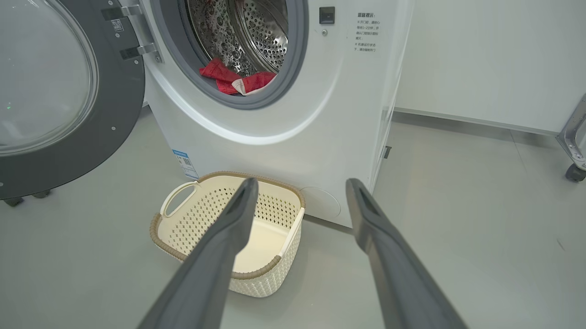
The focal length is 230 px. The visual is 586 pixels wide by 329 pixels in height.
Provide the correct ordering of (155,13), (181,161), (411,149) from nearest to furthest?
(155,13) < (181,161) < (411,149)

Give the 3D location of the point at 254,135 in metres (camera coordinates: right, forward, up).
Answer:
(-0.086, 0.510, 0.100)

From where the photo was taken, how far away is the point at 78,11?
0.350m

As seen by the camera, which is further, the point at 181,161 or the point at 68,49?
the point at 181,161

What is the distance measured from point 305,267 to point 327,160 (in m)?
0.250

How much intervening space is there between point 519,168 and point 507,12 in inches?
18.67

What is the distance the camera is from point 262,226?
1.991 feet

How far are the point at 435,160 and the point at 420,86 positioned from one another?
285 millimetres

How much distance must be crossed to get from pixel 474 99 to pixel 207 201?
3.088 feet

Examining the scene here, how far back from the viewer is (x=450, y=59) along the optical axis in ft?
2.441

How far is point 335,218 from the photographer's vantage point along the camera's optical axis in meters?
0.561

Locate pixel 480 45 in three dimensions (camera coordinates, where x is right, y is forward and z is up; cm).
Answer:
(58.2, 68.5, 41.7)

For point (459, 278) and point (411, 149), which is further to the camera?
point (411, 149)

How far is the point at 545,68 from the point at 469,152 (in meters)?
0.317

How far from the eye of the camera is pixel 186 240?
50.8 centimetres

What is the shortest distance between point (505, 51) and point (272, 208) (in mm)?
846

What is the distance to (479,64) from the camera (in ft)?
2.358

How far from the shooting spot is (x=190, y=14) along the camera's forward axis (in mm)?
467

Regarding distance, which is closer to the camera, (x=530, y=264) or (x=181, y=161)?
(x=530, y=264)

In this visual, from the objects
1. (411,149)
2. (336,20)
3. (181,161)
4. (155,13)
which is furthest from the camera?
(411,149)

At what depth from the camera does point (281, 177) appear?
539mm

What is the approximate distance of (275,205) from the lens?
569 mm

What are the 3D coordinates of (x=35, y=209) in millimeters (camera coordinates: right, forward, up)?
(-835, 704, -100)
